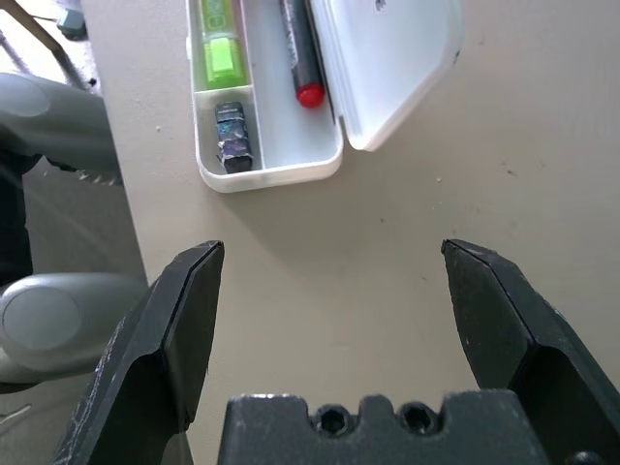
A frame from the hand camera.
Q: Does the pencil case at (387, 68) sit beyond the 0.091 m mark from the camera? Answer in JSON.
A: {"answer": true}
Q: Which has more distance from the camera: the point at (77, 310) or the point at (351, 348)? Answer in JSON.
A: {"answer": "point at (77, 310)"}
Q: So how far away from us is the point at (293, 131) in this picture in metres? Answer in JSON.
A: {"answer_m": 0.235}
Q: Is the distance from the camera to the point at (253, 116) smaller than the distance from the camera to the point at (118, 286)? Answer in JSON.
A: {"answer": true}
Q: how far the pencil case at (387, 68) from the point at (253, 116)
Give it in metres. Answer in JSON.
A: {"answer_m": 0.087}
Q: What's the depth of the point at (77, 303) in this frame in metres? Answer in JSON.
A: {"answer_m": 0.344}
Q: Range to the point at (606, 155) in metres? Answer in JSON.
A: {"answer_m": 0.236}
